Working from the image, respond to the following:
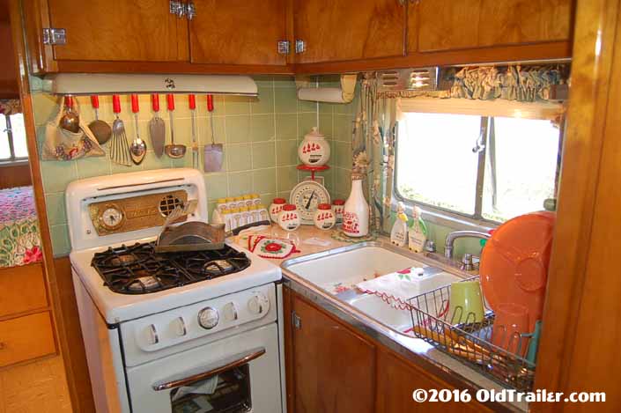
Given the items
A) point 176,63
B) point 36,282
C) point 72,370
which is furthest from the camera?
point 36,282

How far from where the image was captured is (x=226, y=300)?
170 cm

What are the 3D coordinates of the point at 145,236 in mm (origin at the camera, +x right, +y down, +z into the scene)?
(-710, 129, 2104)

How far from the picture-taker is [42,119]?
1.84 meters

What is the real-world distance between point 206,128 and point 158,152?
0.24 metres

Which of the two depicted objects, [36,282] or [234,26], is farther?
[36,282]

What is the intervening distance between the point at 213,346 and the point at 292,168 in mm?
1068

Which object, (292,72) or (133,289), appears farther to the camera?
(292,72)

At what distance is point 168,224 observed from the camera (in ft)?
6.57

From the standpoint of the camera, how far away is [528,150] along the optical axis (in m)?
1.62

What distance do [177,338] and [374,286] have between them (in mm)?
684

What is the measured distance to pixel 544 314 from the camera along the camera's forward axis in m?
0.92

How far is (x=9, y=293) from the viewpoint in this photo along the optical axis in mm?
2951

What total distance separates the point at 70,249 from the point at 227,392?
859mm

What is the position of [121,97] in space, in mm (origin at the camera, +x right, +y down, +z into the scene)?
(-763, -442, 1975)

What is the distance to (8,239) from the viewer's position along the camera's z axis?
2936mm

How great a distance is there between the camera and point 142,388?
159 cm

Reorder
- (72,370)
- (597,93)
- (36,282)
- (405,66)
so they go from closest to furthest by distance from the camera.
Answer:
(597,93) < (405,66) < (72,370) < (36,282)

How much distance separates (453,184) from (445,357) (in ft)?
2.74

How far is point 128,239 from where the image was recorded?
2062 mm

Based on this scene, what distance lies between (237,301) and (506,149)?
1.08 m

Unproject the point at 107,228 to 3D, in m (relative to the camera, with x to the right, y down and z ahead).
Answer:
(-0.83, 0.09, 1.99)

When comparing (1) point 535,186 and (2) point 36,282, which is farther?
(2) point 36,282
